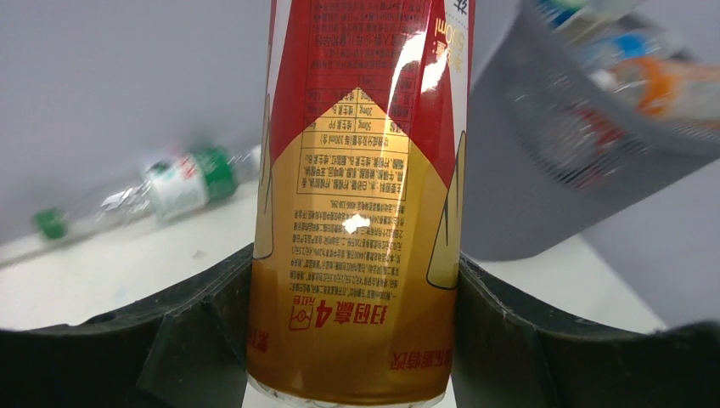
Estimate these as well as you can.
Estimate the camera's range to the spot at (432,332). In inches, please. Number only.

3.7

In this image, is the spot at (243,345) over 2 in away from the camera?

yes

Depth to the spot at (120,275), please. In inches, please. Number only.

15.3

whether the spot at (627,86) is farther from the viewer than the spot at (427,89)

yes

